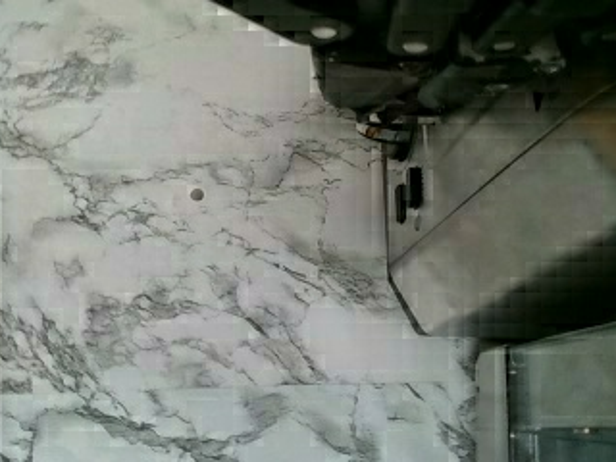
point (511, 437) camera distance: 201 mm
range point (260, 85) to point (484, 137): 153 mm
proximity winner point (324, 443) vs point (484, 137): Point (484, 137)
